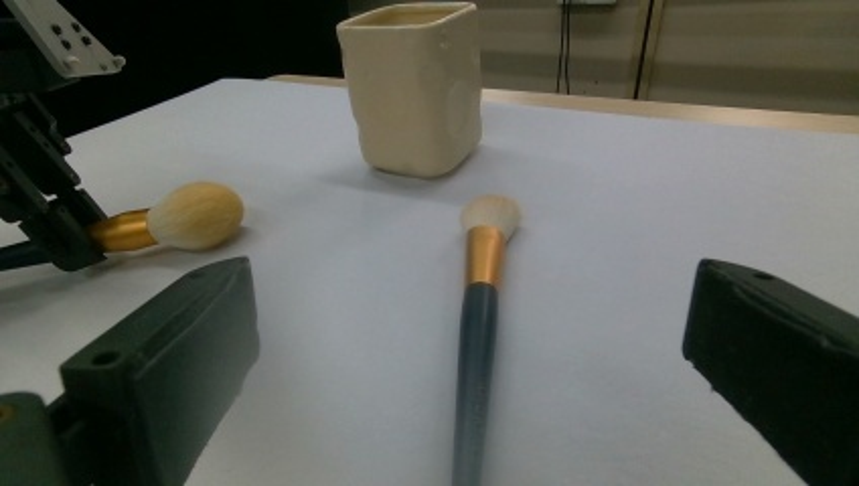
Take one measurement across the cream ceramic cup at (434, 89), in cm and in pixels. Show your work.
Real span ≈ 9.7 cm
Endpoints: (350, 96), (481, 86)
Span in pixels = √((481 − 350)² + (96 − 86)²) = 131 px
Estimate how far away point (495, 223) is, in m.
0.25
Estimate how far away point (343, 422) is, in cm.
17.8
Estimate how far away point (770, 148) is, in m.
0.32
